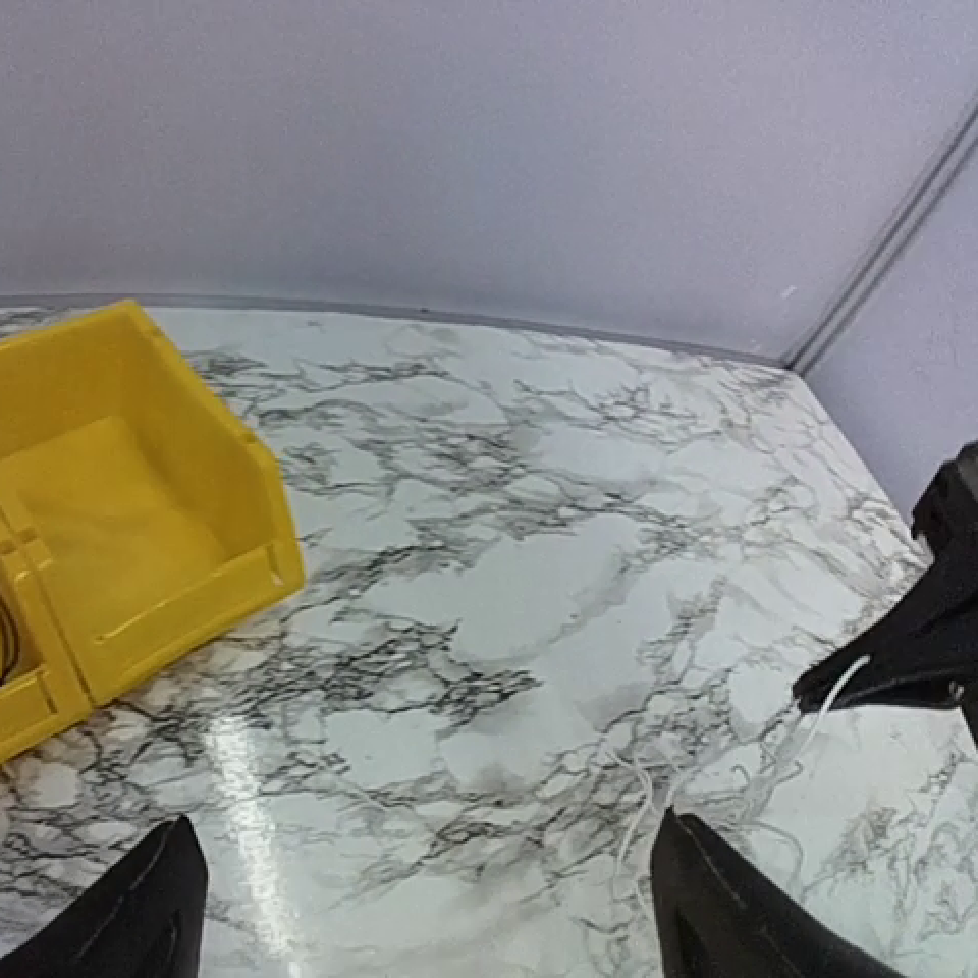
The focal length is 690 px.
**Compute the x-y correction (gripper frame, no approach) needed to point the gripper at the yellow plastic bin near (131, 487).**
left 16.5 cm; down 5.6 cm

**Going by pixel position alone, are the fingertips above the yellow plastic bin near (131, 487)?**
no

